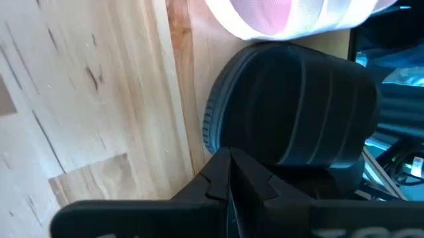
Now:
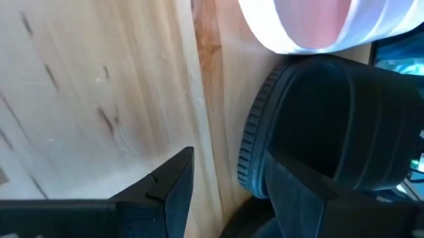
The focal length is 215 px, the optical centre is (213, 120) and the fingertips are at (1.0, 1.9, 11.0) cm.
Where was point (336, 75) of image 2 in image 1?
[290, 60]
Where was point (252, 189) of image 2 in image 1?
[215, 150]
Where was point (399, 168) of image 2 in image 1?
[353, 144]
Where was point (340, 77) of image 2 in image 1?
[293, 61]
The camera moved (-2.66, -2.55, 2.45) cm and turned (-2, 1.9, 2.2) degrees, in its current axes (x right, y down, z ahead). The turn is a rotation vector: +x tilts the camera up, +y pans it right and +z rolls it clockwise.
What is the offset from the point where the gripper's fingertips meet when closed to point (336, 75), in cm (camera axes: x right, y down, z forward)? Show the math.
In image 1: (290, 60)
Lens distortion: small
With the camera's turn undone = (290, 60) rotated by (2, -1.9, -2.2) degrees = (280, 50)
Shift in x = 280 − 336 = -56 px
Pixels from centre = 280 − 213 = 67 px
Depth = (focal length × move right − pixels from centre × move ahead) ÷ shift = (215 × (-2.66) − 67 × 2.45) ÷ (-56) = (-571.9 − 164.15) ÷ (-56) = -736.05 ÷ (-56) = 13.1 cm
Right of the camera = (x − centre x) × depth ÷ focal length = (336 − 213) × 13.1 ÷ 215 = 7.5 cm
Down from the camera = (y − centre y) × depth ÷ focal length = (75 − 120) × 13.1 ÷ 215 = -2.7 cm
From the fingertips = (right, down, depth) − fingertips = (7.5, -2.7, 13.1) − (1.0, 1.9, 11.0) = (6.5, -4.6, 2.1) cm
Would the fingertips close on that exact spot? no
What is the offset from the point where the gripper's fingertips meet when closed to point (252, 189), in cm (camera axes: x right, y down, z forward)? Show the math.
In image 1: (215, 150)
Lens distortion: small
With the camera's turn undone = (215, 150) rotated by (2, -1.9, -2.2) degrees = (209, 142)
Shift in y = 142 − 189 = -47 px
Pixels from centre = 142 − 120 = 22 px
Depth = (focal length × move down − pixels from centre × move ahead) ÷ shift = (215 × (-2.55) − 22 × 2.45) ÷ (-47) = (-548.25 − 53.9) ÷ (-47) = -602.15 ÷ (-47) = 12.8 cm
Right of the camera = (x − centre x) × depth ÷ focal length = (252 − 213) × 12.8 ÷ 215 = 2.3 cm
Down from the camera = (y − centre y) × depth ÷ focal length = (189 − 120) × 12.8 ÷ 215 = 4.1 cm
From the fingertips = (right, down, depth) − fingertips = (2.3, 4.1, 12.8) − (1.0, 1.9, 11.0) = (1.3, 2.2, 1.8) cm
Would the fingertips close on that exact spot? no
